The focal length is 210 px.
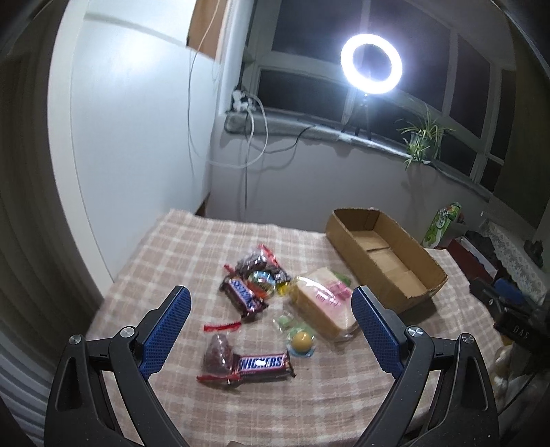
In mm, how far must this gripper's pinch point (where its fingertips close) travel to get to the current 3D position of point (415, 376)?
100

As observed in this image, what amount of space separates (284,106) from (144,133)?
126.4 cm

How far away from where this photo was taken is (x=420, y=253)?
367 mm

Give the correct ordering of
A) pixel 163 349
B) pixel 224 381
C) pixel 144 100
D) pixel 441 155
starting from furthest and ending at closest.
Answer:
pixel 441 155, pixel 144 100, pixel 224 381, pixel 163 349

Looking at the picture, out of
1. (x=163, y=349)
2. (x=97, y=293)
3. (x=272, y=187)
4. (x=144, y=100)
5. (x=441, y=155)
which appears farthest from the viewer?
(x=441, y=155)

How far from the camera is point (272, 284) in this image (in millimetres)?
305

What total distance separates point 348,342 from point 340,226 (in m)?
0.22

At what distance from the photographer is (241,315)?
26.0 cm

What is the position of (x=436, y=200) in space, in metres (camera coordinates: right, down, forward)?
(0.804, -0.136, 0.793)

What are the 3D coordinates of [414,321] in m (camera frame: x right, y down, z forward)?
(0.248, 0.161, 0.278)

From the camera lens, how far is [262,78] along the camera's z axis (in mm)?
1187

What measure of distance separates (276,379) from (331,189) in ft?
2.39

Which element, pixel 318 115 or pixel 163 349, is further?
pixel 318 115

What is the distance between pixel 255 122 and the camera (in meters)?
0.68

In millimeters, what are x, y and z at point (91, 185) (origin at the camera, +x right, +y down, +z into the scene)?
(-233, -55, 196)

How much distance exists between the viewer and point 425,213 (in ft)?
2.74

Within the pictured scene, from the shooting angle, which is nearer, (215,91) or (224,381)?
(224,381)

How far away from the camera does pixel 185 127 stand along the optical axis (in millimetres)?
457

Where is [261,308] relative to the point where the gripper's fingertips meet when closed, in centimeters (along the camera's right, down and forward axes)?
(-1.3, 7.2, 13.9)

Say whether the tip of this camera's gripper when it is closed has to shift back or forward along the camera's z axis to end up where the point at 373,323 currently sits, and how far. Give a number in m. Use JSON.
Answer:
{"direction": "back", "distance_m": 0.050}

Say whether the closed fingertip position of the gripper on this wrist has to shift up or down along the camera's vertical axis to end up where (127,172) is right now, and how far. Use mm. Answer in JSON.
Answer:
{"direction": "up", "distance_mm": 125}

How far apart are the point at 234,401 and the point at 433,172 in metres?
1.04

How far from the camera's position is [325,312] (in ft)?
0.82

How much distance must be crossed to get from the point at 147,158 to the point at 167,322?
354mm

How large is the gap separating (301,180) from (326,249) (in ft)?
1.44

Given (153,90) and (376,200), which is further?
(376,200)

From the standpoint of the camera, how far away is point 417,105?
1.14 meters
